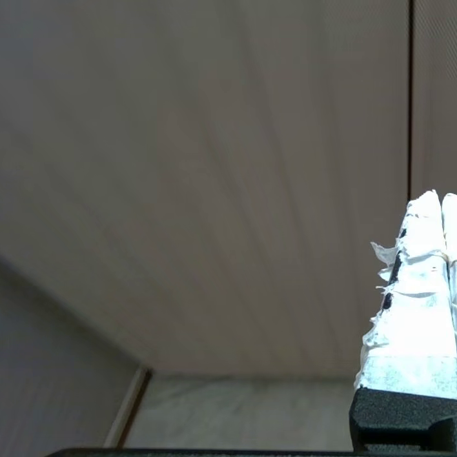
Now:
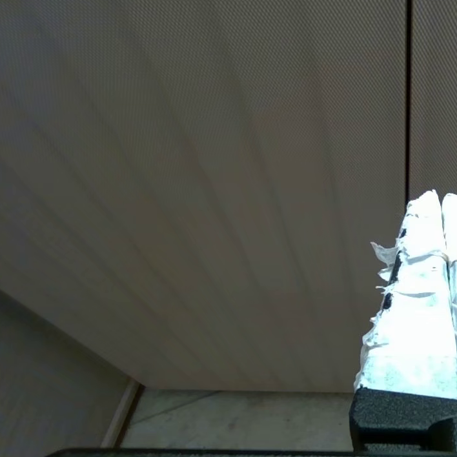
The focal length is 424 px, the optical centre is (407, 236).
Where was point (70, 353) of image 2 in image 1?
[82, 336]
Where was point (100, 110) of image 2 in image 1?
[122, 87]
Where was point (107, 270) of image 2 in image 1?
[121, 249]
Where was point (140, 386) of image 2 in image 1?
[149, 370]
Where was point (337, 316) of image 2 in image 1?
[341, 296]
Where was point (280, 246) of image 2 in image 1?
[288, 224]
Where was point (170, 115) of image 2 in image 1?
[187, 93]
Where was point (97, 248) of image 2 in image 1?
[112, 226]
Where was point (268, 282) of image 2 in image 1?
[276, 261]
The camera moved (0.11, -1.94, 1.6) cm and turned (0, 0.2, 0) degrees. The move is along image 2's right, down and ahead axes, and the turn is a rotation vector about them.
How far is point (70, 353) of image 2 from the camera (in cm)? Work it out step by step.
Match in image 1: (82, 336)
Lens distortion: too large to triangulate
Depth ≈ 58.6 cm
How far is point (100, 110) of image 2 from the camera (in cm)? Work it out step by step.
Match in image 1: (122, 87)
Lens distortion: too large to triangulate
Depth ≈ 25.6 cm
